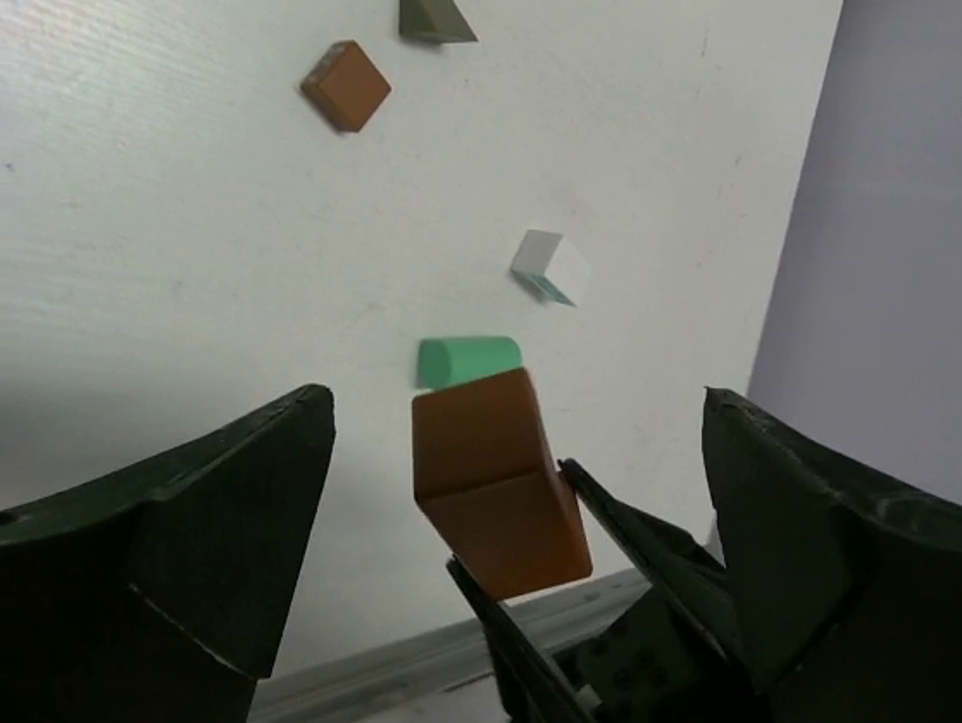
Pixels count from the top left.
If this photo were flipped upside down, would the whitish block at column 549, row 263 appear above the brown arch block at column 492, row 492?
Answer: No
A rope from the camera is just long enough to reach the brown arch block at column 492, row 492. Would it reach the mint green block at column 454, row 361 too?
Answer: No
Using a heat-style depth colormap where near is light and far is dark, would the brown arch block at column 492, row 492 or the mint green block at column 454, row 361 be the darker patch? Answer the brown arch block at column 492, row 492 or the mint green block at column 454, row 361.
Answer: The mint green block
